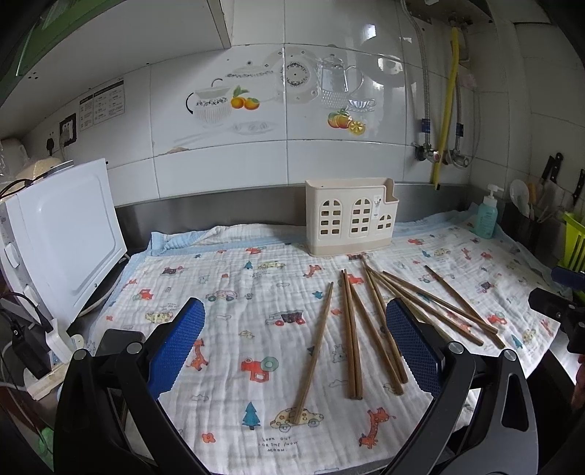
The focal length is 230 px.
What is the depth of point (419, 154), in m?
0.547
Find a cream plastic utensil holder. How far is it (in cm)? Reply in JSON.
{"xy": [350, 215], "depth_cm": 42.0}
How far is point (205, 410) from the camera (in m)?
0.169
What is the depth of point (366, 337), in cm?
26.3
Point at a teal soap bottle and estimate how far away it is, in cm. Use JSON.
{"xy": [486, 218], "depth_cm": 47.9}
